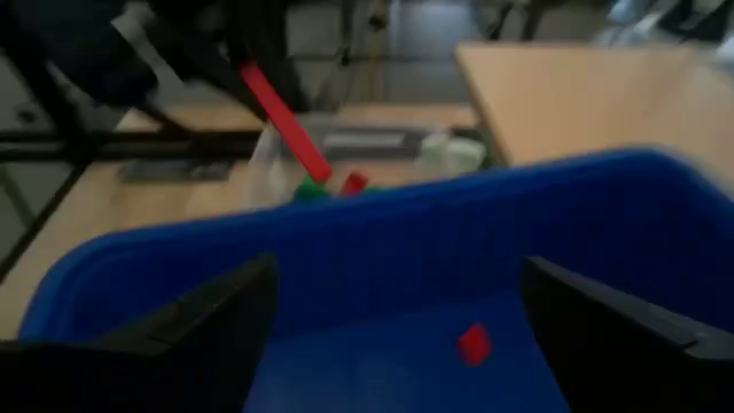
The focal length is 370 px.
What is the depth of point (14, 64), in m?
0.543
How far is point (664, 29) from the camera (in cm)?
138.4
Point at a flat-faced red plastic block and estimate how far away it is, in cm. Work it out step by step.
Pixel: (475, 343)
Edges: (463, 357), (488, 333)
Span in the image = √((488 - 463)² + (357 - 333)²) = 35 px
Actual span ≈ 4.2 cm
Distance = focal length × actual span / span in the image = 370 × 4.2 / 35 = 44.4 cm
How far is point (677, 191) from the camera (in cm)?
34.0
